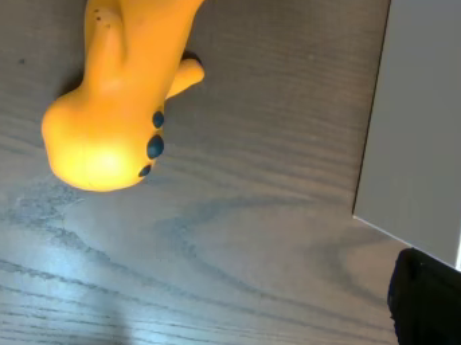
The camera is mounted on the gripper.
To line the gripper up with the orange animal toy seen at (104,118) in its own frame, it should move 38 millimeters to the left and 28 millimeters down.
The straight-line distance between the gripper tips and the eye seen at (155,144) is 141 millimeters.
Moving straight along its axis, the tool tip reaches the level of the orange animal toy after 132 millimeters.
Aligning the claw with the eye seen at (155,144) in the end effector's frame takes 12 millimeters to the left and 44 millimeters down.
